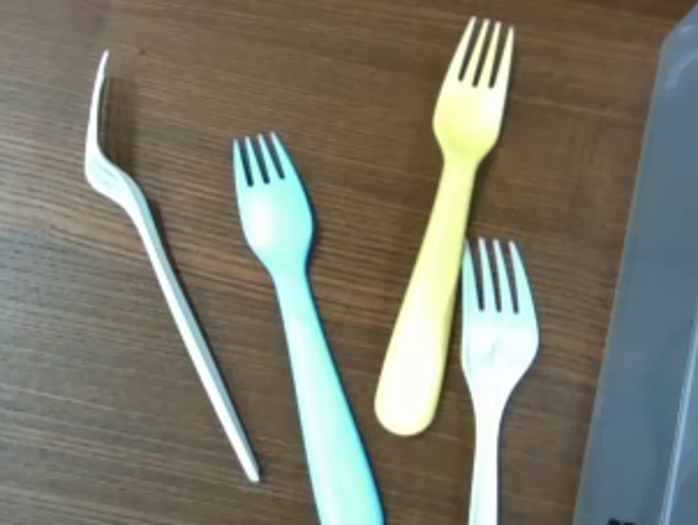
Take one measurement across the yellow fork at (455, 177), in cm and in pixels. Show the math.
Real size ≈ 16.5 cm
Edge pixels: (402, 434), (488, 22)
Size in pixels = √((488 - 402)² + (434 - 22)²) = 421 px
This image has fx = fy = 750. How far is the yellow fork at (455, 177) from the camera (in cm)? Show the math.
Distance from the camera = focal length × real size / size in pixels = 750 × 16.5 / 421 = 29.4 cm
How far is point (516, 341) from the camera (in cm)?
26.4
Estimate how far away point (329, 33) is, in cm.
29.8
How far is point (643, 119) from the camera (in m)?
0.290
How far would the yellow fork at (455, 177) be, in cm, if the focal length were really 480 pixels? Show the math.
Distance from the camera = focal length × real size / size in pixels = 480 × 16.5 / 421 = 18.8 cm
